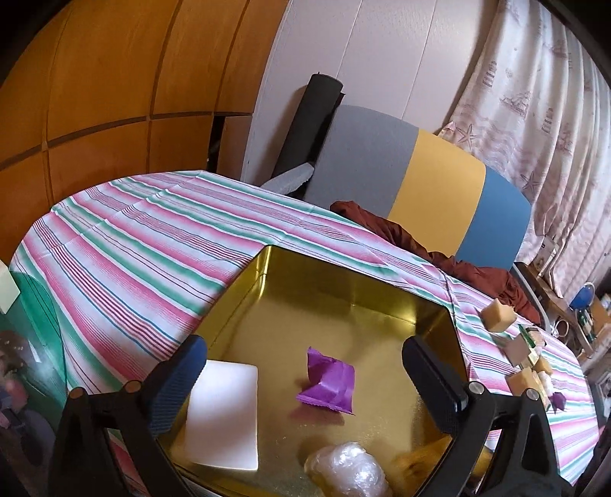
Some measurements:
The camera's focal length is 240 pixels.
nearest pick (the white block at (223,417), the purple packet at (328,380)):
the white block
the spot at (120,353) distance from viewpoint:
176 mm
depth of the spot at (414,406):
215 mm
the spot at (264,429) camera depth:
172 mm
